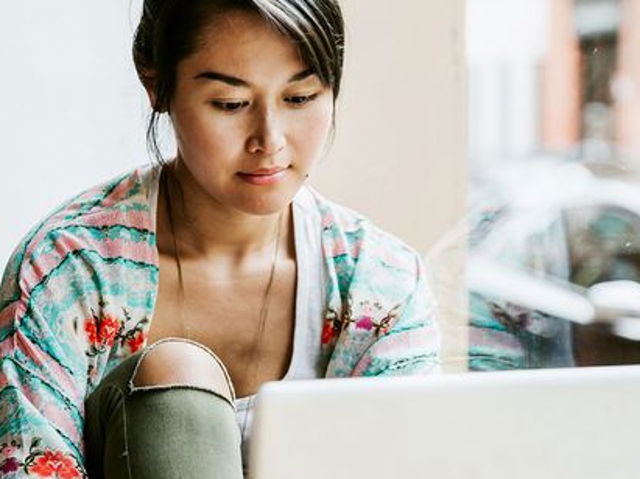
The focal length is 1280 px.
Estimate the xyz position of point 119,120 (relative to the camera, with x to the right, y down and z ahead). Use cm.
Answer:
(-32, -19, 204)

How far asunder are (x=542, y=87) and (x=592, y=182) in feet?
6.86

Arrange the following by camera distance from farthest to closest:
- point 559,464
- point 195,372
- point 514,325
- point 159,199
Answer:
1. point 514,325
2. point 159,199
3. point 195,372
4. point 559,464

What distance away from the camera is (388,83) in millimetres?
2005

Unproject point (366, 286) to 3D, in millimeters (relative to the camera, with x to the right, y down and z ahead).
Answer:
(47, 48, 1291)

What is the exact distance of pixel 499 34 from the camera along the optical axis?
3327 mm

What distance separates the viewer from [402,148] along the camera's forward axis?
1994mm

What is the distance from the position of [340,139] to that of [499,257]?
31 cm

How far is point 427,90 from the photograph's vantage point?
2.00 meters

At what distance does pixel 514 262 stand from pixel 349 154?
0.31 metres

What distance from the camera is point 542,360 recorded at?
5.85ft

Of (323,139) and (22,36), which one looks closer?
(323,139)

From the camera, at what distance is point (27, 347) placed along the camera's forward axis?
3.70 feet

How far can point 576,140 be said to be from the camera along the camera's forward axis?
2.63 metres

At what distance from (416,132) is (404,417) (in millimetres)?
1258

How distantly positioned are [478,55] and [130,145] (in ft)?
2.43

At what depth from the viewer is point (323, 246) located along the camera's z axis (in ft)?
4.32

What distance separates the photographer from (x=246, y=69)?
1139mm

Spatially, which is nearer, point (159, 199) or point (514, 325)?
point (159, 199)

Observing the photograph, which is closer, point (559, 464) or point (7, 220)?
point (559, 464)

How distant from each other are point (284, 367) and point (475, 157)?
972mm

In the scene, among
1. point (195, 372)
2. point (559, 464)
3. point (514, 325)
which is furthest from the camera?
point (514, 325)

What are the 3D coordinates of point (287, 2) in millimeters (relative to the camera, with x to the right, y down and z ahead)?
(-29, -213, 1150)
